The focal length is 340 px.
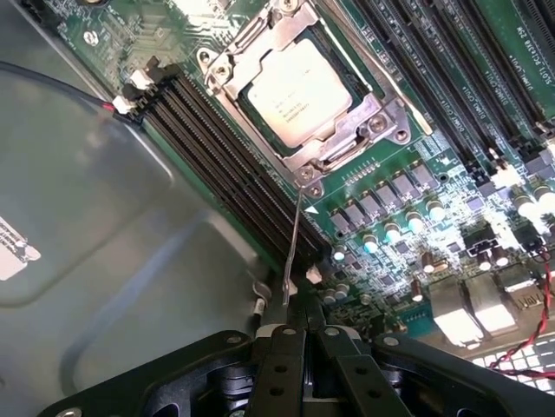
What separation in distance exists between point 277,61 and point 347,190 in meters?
0.079

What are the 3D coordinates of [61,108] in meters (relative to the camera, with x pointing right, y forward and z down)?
(-0.113, 0.177, -0.055)

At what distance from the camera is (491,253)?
0.606 feet

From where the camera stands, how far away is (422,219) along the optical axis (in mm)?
191

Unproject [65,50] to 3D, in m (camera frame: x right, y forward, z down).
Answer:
(-0.124, 0.197, -0.094)

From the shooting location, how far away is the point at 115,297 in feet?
0.497

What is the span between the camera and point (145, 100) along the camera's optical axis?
0.186 meters

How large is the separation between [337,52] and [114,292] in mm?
150

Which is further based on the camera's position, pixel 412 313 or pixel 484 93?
pixel 412 313

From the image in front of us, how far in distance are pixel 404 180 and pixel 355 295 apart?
0.308ft

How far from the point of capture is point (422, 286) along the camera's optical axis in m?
0.214

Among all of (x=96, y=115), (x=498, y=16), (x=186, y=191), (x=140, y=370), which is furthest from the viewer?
(x=186, y=191)

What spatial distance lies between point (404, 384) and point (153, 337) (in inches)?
4.38

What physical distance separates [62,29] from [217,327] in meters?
0.192

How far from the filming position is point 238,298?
0.211 m

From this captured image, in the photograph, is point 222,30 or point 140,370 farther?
point 222,30

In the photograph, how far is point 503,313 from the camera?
176 mm

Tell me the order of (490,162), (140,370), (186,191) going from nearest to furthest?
(140,370) < (490,162) < (186,191)

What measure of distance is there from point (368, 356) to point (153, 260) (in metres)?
0.124

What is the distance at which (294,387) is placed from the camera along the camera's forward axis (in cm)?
7.8

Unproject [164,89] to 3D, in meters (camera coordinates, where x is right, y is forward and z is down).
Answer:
(-0.063, 0.190, -0.069)

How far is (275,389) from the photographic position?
3.04 inches
